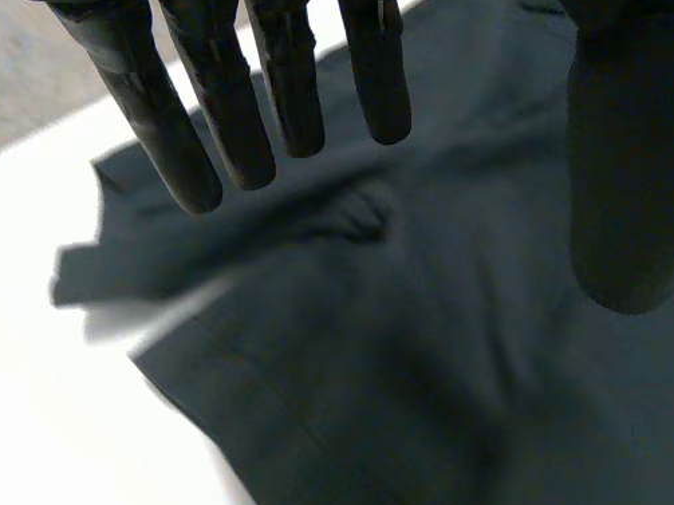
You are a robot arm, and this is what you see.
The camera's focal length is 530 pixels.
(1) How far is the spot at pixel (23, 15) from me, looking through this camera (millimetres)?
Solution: Estimated at 668 mm.
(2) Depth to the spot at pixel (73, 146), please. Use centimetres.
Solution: Maybe 65.2 cm.
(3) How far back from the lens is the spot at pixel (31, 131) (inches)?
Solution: About 28.3 in from the camera.
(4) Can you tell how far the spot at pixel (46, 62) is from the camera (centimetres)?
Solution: Looks like 69.9 cm.
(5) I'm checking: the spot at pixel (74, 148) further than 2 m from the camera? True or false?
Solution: False
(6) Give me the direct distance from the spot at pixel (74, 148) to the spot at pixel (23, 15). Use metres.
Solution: They're about 0.177 m apart.
